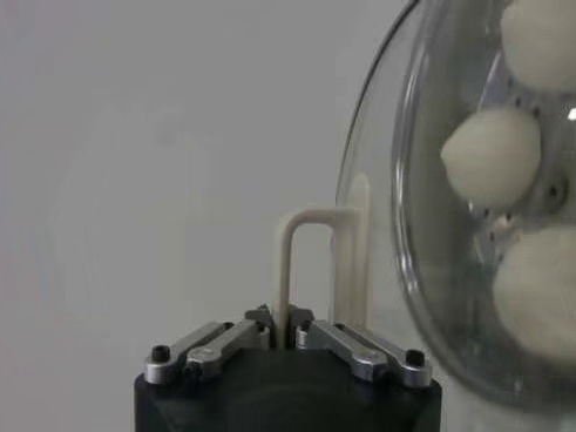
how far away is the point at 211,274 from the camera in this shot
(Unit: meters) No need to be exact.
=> Its depth is about 0.57 meters.
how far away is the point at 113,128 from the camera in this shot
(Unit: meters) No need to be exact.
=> Its depth is about 0.56 meters.
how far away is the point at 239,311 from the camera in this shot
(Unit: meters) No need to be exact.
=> Its depth is about 0.57 meters.
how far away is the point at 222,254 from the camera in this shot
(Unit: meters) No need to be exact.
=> Its depth is about 0.57 meters.
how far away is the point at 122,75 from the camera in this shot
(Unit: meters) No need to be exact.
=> Its depth is about 0.56 meters.
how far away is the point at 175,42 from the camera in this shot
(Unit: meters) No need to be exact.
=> Its depth is about 0.56 meters.
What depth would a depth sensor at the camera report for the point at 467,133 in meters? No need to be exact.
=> Its depth is about 0.32 meters.
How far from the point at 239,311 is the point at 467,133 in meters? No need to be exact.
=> approx 0.39 meters
